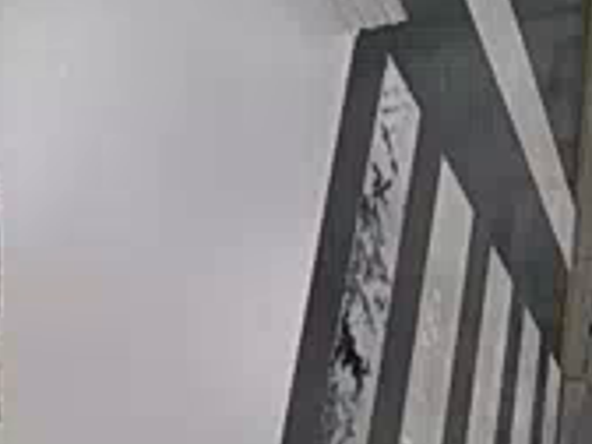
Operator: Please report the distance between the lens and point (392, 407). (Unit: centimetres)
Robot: 293.6 cm
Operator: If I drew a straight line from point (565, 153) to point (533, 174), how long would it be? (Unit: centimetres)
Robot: 120.3 cm
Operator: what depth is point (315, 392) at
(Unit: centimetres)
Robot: 235.7 cm
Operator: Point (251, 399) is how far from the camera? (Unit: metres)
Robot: 0.515 m
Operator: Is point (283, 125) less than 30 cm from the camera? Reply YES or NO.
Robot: NO
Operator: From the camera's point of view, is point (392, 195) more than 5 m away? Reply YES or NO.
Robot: NO
